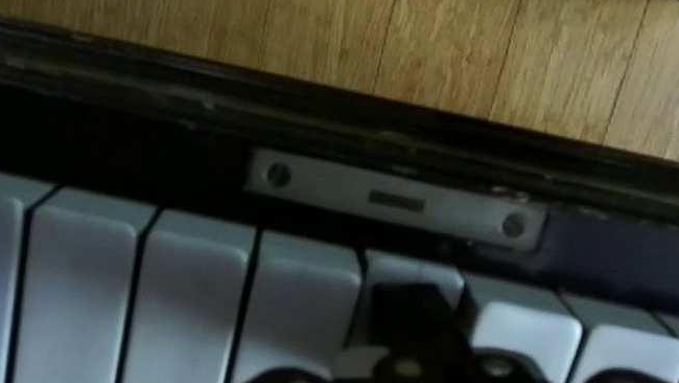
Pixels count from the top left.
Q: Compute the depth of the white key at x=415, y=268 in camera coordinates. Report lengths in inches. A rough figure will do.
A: 7 inches
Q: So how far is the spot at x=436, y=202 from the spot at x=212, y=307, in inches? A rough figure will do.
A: 2 inches
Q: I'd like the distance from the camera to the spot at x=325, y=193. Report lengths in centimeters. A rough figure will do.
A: 17 centimeters
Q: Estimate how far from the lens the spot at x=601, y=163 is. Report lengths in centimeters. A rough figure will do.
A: 21 centimeters
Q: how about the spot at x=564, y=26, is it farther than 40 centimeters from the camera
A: yes
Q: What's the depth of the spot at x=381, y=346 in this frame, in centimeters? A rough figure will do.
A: 15 centimeters
